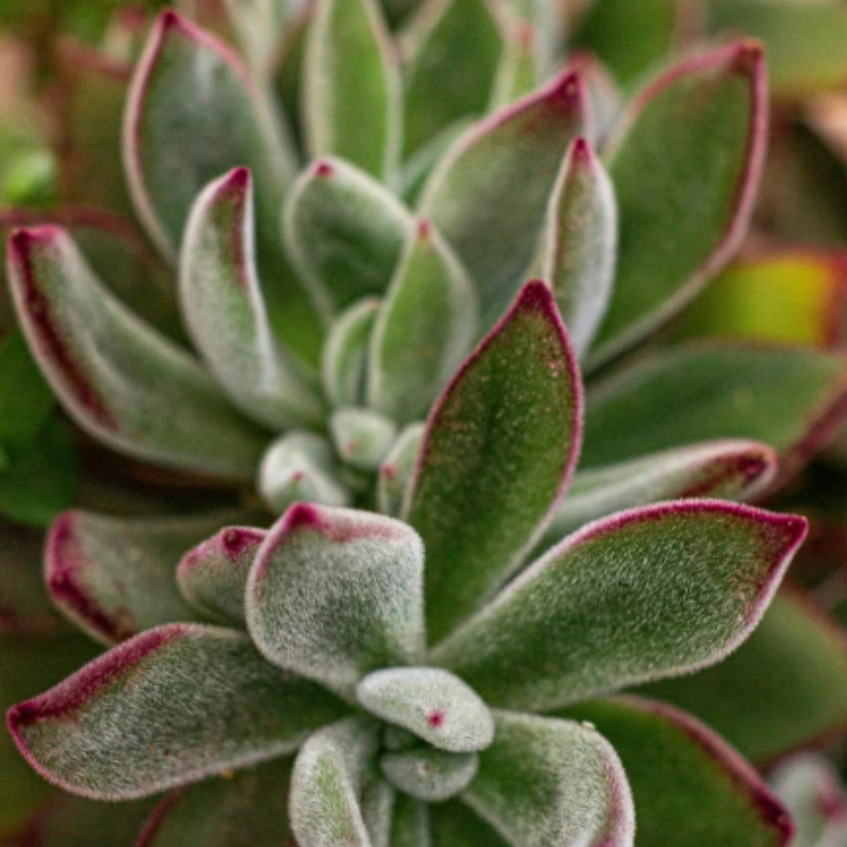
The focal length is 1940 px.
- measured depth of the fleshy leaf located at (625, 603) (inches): 9
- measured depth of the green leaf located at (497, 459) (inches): 9
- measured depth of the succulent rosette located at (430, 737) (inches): 9
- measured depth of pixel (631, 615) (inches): 9
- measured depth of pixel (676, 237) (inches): 11
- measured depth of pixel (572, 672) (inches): 9
